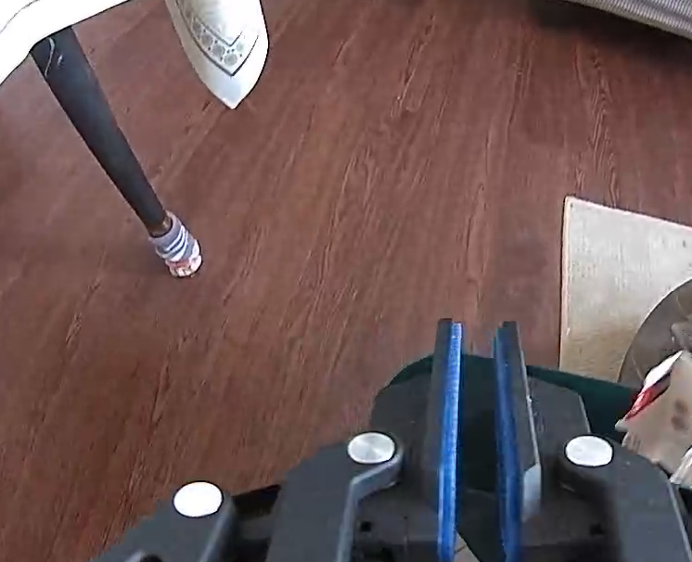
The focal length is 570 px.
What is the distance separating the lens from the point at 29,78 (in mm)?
944

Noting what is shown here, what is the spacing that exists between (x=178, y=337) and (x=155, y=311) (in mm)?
50

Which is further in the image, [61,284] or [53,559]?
[61,284]

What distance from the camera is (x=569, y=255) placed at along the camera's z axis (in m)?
0.768

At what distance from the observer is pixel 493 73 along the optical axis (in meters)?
1.002

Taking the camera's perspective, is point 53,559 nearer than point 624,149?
Yes

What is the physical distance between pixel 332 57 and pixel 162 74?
320 millimetres

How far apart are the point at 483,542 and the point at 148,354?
17.06 inches

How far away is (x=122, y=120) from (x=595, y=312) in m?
0.797

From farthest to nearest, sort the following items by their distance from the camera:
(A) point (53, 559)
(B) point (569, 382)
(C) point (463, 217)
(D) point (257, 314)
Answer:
1. (C) point (463, 217)
2. (D) point (257, 314)
3. (A) point (53, 559)
4. (B) point (569, 382)

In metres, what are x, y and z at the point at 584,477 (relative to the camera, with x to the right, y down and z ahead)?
(0.034, 0.030, 0.076)

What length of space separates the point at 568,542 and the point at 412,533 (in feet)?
0.072

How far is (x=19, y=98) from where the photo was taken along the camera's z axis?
0.909m

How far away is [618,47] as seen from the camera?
1.093 metres

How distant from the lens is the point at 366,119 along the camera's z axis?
0.911 meters

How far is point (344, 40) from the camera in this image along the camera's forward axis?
40.61 inches

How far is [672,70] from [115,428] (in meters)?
1.268

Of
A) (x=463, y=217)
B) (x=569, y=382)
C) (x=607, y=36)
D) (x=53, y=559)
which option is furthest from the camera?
(x=607, y=36)

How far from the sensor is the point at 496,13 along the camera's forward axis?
1.128 m

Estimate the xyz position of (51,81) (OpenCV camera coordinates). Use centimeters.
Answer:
(-26.6, -15.7, 42.9)

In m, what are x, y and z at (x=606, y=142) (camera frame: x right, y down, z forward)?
(0.456, -0.241, 0.909)

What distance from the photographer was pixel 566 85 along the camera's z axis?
995 mm
